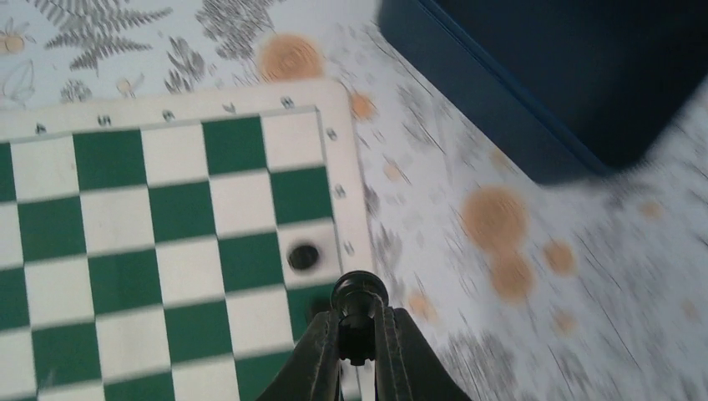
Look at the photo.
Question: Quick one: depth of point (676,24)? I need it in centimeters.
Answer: 25.9 cm

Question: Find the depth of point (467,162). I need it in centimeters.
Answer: 24.6 cm

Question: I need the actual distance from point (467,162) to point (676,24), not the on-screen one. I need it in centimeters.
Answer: 18.8 cm

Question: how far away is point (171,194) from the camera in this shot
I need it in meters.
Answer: 0.221 m

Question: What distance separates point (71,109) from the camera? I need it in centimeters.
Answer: 21.6 cm

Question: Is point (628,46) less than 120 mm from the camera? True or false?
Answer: False

